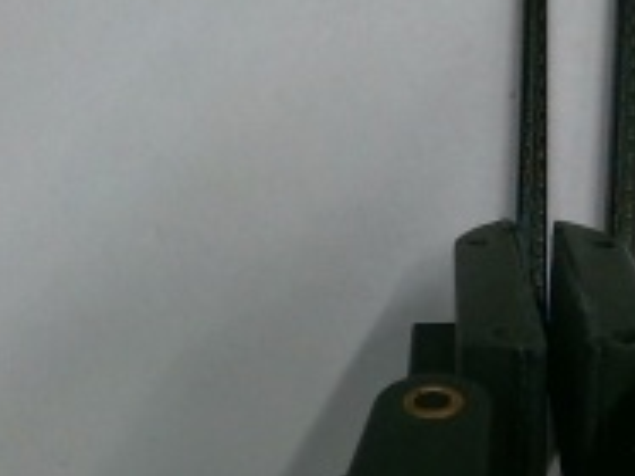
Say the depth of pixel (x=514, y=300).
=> Approximately 3.2 in.
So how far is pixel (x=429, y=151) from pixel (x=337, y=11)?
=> About 1.4 in, straight-line.
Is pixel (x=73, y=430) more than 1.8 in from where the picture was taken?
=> yes
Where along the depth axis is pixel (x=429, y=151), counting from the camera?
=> Close to 5.0 in.
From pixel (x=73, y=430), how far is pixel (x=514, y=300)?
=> 2.7 in or so.
